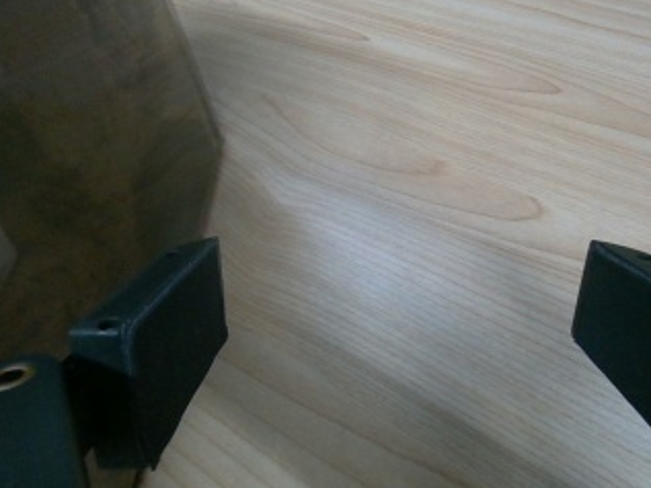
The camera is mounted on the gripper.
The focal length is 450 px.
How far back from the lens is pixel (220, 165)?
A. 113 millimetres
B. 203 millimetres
B
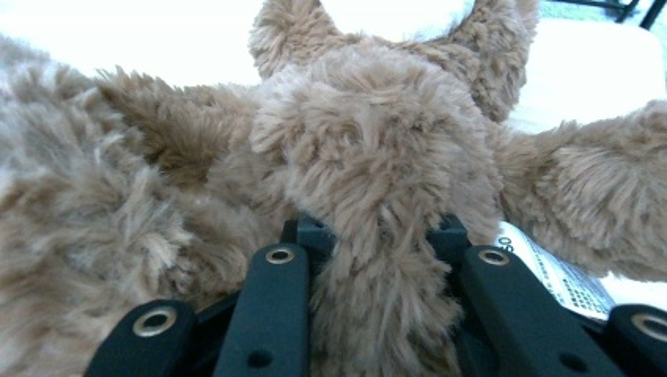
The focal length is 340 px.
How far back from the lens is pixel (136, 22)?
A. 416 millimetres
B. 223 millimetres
A
